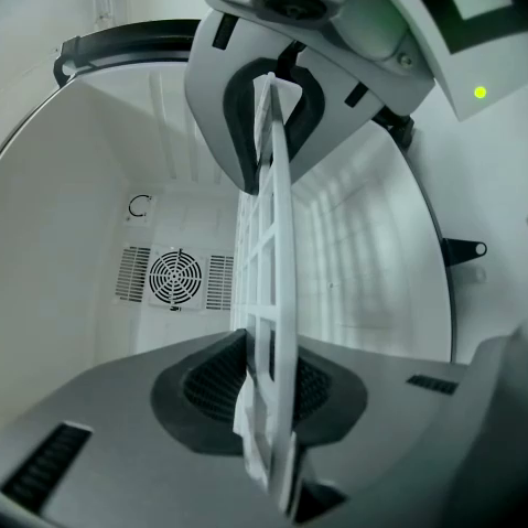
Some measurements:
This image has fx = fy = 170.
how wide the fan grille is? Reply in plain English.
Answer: Edge to edge, the fan grille spans 0.086 m.
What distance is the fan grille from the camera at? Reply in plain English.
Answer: As far as I can tell, the fan grille is 0.252 m from the camera.
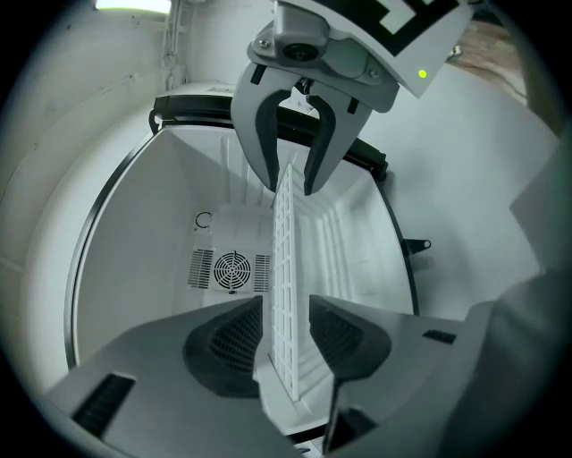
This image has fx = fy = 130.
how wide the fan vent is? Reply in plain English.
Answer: Edge to edge, the fan vent spans 0.090 m.
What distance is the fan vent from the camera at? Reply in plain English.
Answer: As far as I can tell, the fan vent is 0.307 m from the camera.
